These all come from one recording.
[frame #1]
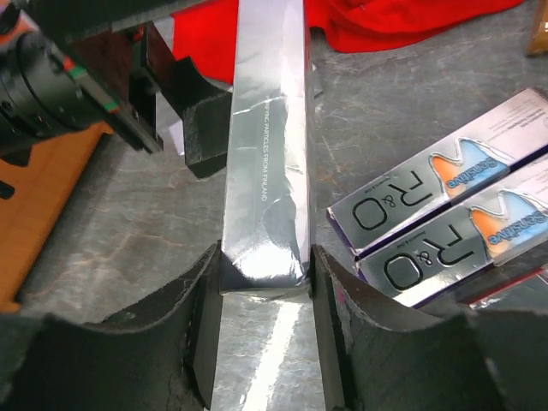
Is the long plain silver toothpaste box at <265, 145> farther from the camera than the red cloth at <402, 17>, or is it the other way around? The red cloth
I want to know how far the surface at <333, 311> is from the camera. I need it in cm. 7.8 centimetres
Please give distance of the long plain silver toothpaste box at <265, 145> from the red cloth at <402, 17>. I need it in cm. 29.7 centimetres
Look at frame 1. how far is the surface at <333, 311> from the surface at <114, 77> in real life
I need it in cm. 15.1 centimetres
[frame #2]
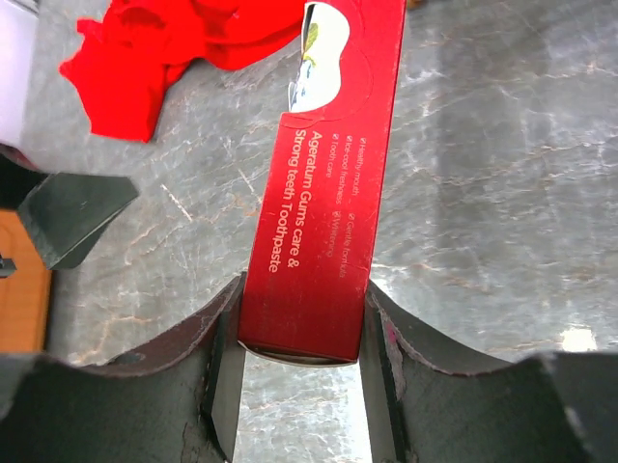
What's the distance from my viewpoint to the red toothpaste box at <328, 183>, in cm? 12.9 centimetres
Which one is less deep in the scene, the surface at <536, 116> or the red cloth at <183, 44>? The surface at <536, 116>
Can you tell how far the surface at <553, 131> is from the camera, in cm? 24.7 centimetres
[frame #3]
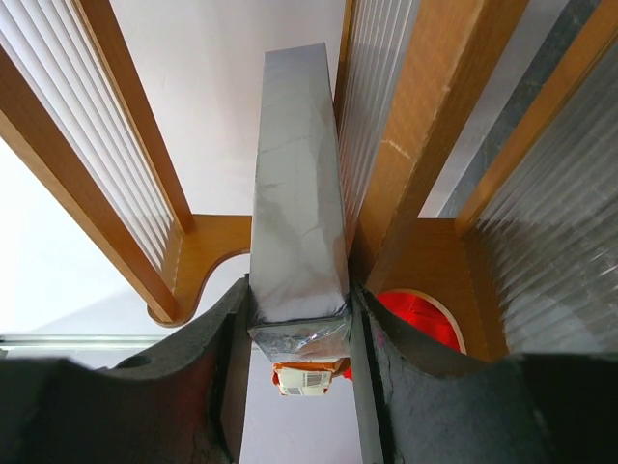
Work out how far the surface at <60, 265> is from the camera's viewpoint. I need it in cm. 62.5 centimetres
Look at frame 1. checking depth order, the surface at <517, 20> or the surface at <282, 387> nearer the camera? The surface at <282, 387>
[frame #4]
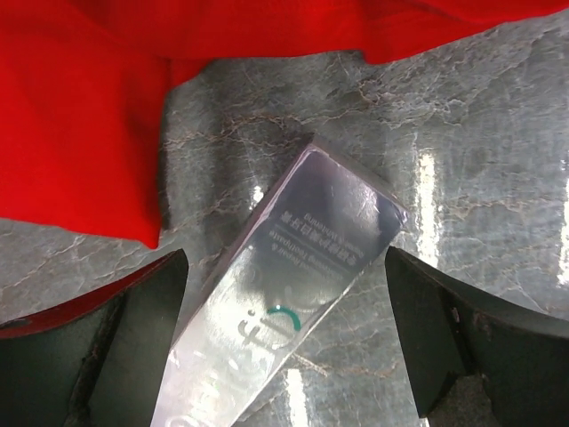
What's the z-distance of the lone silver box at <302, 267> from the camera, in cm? 13.2 centimetres
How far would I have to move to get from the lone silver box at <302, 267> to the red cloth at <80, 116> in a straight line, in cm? 10.2 centimetres
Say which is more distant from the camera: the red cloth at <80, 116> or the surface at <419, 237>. The surface at <419, 237>
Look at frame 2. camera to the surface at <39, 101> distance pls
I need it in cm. 59.1 centimetres
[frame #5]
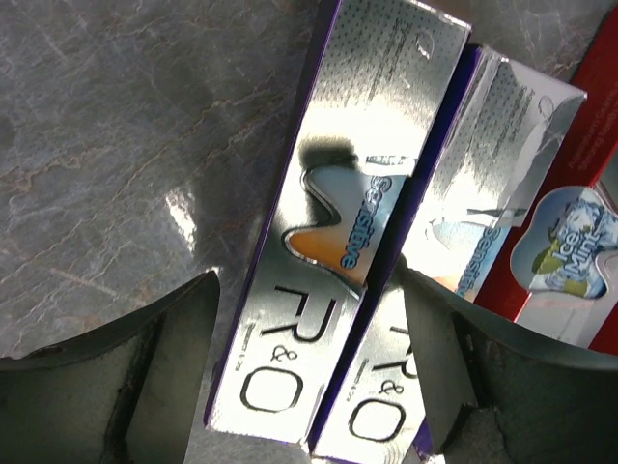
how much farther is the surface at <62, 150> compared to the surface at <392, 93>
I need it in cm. 2.8 centimetres
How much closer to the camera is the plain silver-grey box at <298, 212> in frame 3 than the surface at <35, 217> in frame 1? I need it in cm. 23.6 centimetres
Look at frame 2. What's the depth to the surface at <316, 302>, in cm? 12.1 centimetres
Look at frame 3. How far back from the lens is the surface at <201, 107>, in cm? 33.5 centimetres
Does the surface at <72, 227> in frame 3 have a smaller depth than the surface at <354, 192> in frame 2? No
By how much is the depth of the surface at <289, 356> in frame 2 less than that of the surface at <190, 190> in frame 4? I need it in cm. 4.4 centimetres
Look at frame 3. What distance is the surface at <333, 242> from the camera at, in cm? 13.9 centimetres
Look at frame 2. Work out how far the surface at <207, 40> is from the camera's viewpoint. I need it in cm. 36.9 centimetres
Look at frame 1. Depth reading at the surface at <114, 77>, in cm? 16.1 centimetres
